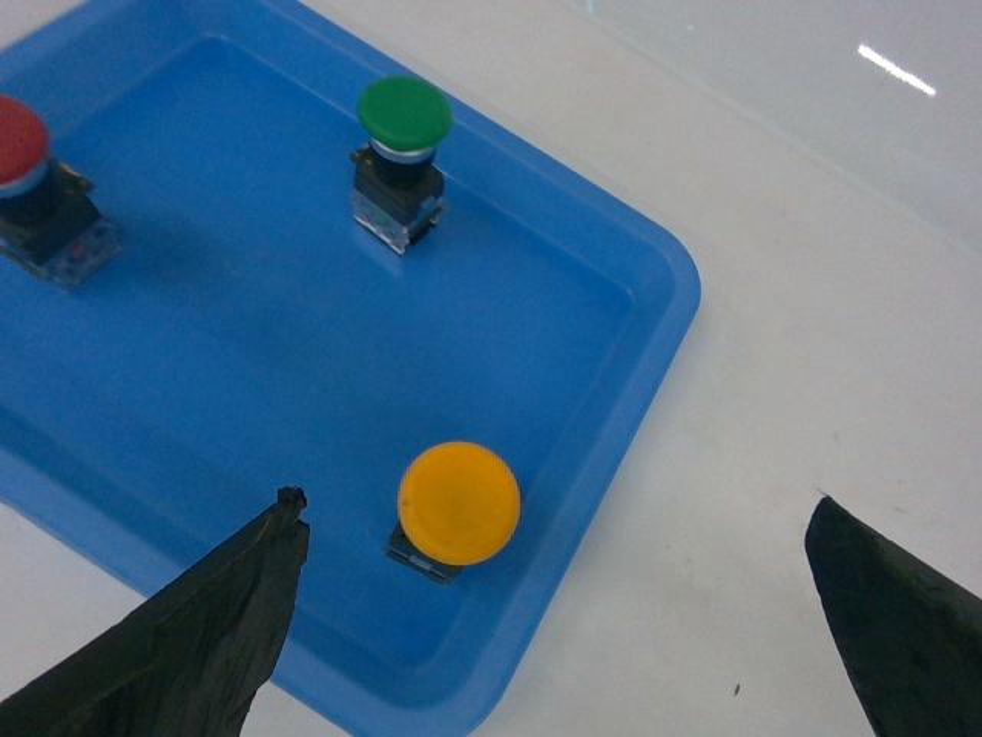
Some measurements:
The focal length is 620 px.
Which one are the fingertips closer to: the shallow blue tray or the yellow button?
The yellow button.
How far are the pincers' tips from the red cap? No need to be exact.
22cm.
